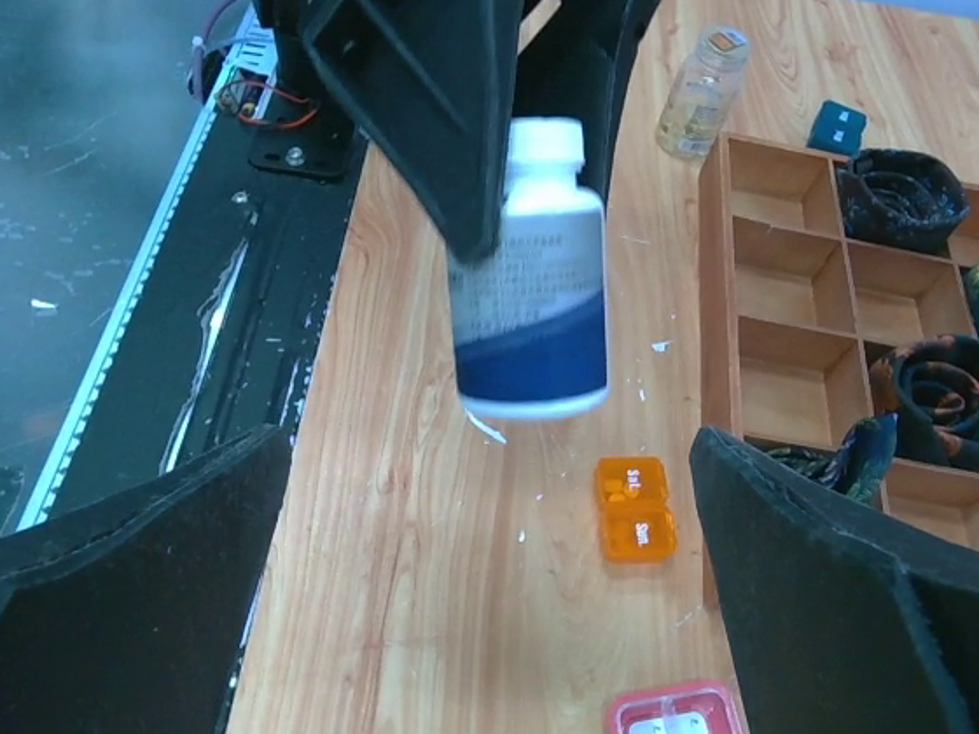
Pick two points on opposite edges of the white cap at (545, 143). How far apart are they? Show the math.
Physical size ≈ 1.2 cm
Endpoints: (545, 161), (547, 118)
Size in pixels = sqrt((547 - 545)^2 + (161 - 118)^2) = 43 px
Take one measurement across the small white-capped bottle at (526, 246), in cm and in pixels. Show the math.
Physical size ≈ 8.6 cm
Endpoints: (523, 119), (531, 420)
Size in pixels = sqrt((531 - 523)^2 + (420 - 119)^2) = 301 px
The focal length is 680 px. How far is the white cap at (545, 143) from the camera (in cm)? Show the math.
Depth = focal length * physical size / size in pixels = 680 * 1.2 / 43 = 19.0 cm
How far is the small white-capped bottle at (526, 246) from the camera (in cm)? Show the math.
Depth = focal length * physical size / size in pixels = 680 * 8.6 / 301 = 19.4 cm
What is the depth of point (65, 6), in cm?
55.4
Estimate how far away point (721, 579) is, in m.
0.131
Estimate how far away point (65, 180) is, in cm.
46.5
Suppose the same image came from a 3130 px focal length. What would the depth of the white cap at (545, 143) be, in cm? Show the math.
Depth = focal length * physical size / size in pixels = 3130 * 1.2 / 43 = 87.3 cm
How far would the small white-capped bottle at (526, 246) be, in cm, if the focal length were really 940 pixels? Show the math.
Depth = focal length * physical size / size in pixels = 940 * 8.6 / 301 = 26.9 cm
